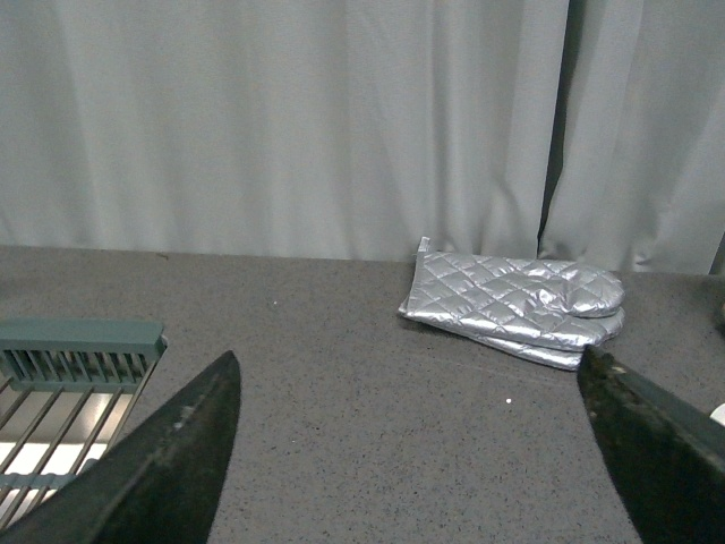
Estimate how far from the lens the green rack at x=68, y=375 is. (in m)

0.484

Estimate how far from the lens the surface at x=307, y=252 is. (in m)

0.667

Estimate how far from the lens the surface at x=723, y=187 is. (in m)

0.585

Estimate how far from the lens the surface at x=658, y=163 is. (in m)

0.590

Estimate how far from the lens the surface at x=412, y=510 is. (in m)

0.350

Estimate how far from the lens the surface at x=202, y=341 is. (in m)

0.509

